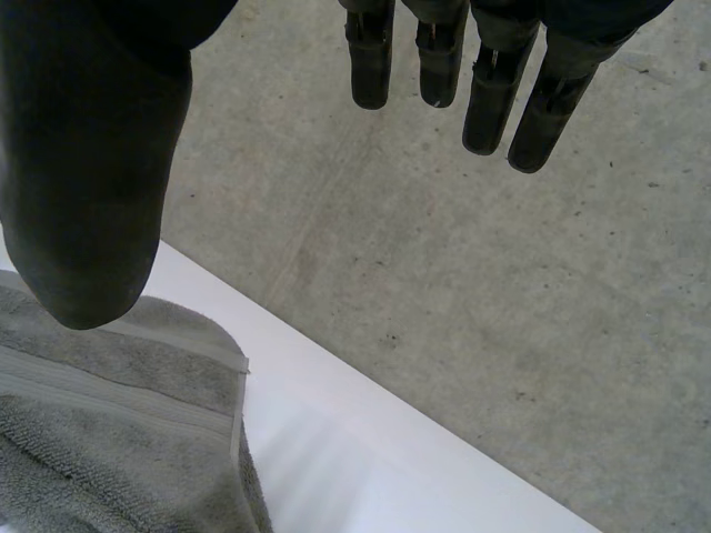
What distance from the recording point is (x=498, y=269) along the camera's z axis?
2.069 feet

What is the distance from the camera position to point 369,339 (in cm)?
69.4

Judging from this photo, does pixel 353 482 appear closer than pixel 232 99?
Yes

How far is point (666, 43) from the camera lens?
55.0cm

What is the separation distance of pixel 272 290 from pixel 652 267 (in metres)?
0.56

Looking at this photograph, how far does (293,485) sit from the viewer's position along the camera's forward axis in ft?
1.38

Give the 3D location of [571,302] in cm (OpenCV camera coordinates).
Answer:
(30.7, 5.5, 60.7)

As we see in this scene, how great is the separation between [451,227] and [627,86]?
11.36 inches

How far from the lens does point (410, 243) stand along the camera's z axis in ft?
2.18

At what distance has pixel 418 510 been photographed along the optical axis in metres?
0.48

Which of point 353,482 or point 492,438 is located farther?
point 492,438

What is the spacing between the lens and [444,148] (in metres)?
0.64

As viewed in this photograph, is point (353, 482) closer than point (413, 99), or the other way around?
point (353, 482)

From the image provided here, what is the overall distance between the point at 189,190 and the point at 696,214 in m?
0.76

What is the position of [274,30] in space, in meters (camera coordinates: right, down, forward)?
(-0.122, -0.371, 0.694)

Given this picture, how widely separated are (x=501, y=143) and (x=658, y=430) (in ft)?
1.47

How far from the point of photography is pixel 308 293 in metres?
0.72

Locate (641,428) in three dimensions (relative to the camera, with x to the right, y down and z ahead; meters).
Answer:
(0.399, 0.227, 0.596)

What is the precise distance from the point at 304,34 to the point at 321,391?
539 millimetres

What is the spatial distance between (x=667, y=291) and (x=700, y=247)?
0.07 meters

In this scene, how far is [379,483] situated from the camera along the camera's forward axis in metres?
0.48
